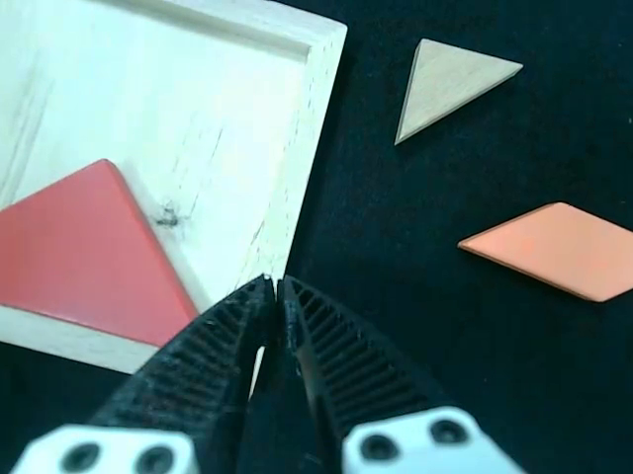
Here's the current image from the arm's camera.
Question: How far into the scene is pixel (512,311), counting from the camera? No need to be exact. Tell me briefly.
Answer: Roughly 15 cm from the viewpoint.

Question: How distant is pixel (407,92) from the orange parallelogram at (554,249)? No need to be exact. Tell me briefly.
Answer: Somewhere around 7 cm.

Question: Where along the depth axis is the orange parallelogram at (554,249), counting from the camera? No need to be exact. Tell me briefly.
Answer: 15 cm.

